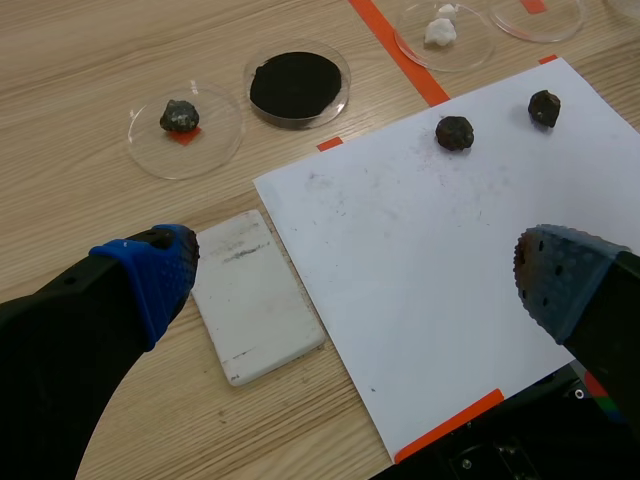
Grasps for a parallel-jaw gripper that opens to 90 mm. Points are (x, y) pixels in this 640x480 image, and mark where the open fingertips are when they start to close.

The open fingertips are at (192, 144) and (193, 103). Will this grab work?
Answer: Yes

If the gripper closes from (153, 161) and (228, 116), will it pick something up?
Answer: No

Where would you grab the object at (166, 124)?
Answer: [[152, 129], [209, 117]]

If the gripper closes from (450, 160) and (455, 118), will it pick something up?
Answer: Yes

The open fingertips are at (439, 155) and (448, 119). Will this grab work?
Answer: Yes

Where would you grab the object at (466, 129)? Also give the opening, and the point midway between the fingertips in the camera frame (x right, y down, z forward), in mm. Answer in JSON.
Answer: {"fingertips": [[446, 173], [458, 107]], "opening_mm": 68, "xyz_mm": [102, -85, 308]}

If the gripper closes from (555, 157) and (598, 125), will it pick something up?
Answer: No

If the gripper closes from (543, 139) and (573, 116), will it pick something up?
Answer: No

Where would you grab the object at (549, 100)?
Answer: [[505, 100], [577, 126]]

